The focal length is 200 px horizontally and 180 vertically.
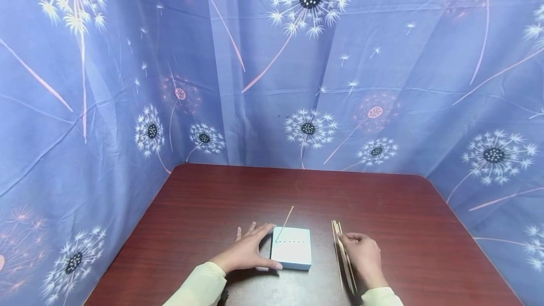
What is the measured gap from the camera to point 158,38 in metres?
0.543

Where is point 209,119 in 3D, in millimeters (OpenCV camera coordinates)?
(-200, -123, 678)

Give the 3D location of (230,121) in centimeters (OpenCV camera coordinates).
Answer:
(-12.7, -11.6, 66.9)

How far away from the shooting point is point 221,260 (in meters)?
0.430

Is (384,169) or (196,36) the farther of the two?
(384,169)

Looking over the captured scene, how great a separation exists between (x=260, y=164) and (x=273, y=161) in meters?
0.055

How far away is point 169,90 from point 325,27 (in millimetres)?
493

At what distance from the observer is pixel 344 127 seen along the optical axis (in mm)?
652

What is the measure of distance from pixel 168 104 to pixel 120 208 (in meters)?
0.378

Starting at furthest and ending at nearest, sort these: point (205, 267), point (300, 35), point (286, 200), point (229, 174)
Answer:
point (229, 174) → point (286, 200) → point (300, 35) → point (205, 267)

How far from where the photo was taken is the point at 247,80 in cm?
57.0

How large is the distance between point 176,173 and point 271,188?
379mm

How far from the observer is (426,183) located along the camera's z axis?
78.1 centimetres

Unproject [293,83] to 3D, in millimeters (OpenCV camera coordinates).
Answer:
(68, -217, 568)

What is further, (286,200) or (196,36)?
(286,200)

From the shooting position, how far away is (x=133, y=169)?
0.517 meters

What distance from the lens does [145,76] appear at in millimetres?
556

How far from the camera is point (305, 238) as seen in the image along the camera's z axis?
0.537 metres

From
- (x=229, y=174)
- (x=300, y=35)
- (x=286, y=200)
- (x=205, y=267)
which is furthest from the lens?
(x=229, y=174)

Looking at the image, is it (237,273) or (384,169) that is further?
(384,169)

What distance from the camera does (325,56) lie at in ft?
1.658

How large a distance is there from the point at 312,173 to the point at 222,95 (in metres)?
0.480

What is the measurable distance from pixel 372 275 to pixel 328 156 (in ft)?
1.426
